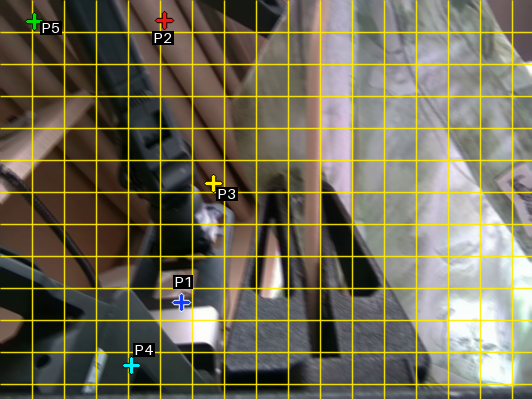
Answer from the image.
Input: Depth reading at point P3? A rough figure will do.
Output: 1.51 m
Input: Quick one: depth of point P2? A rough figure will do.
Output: 1.06 m
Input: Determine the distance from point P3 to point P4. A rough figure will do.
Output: 1.28 m
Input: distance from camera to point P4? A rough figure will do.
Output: 0.25 m
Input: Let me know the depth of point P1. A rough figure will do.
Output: 0.52 m
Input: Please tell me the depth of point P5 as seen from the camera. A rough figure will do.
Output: 1.18 m
